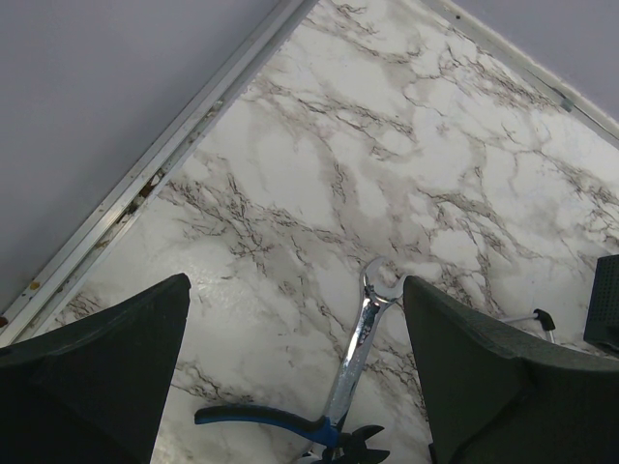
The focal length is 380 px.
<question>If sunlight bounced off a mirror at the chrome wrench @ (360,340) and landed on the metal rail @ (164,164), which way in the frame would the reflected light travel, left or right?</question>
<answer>left</answer>
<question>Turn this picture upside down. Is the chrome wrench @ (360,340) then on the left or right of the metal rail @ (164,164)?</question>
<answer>left</answer>
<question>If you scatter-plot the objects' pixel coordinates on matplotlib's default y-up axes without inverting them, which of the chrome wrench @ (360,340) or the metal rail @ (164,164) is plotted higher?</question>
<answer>the chrome wrench</answer>
